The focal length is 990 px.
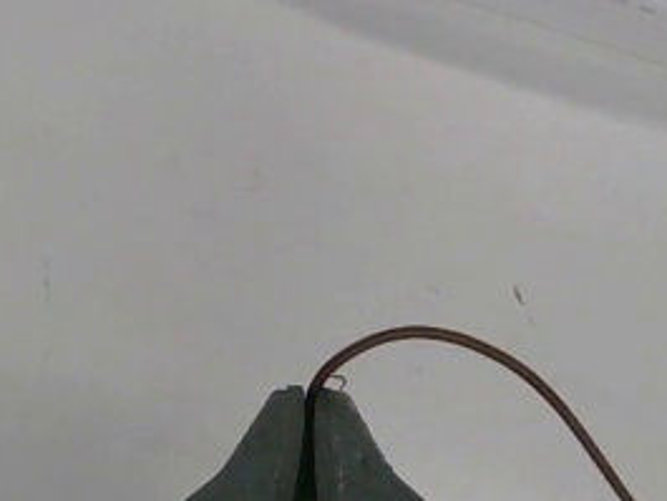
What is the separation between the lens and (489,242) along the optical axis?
0.402 metres

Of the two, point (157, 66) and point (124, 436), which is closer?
point (124, 436)

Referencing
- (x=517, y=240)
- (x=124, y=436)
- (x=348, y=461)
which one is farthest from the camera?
(x=517, y=240)

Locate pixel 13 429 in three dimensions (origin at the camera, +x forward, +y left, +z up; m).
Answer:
(0.364, 0.123, -0.068)

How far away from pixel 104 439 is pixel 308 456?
0.889 ft

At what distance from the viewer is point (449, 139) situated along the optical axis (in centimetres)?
41.5

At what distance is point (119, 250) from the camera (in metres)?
0.389

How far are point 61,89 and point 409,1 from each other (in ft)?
0.503

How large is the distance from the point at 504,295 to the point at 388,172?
0.069 meters

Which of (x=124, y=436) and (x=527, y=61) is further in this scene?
(x=527, y=61)

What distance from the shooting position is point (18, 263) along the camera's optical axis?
0.384 meters

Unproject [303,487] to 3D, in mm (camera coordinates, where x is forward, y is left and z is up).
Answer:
(105, 4, -26)

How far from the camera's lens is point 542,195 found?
41.1 centimetres

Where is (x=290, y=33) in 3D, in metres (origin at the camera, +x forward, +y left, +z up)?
(0.424, 0.021, 0.092)

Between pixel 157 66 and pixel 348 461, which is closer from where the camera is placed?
pixel 348 461

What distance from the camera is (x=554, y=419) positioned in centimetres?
38.3

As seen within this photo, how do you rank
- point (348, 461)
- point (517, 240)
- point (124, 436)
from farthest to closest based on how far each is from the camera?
point (517, 240) → point (124, 436) → point (348, 461)

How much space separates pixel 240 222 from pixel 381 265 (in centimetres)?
5.9

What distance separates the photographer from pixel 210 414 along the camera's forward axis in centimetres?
37.2

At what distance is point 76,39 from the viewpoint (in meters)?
0.416

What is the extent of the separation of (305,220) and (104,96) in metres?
0.099

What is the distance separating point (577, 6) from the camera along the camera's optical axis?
405mm

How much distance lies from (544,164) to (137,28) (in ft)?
0.595
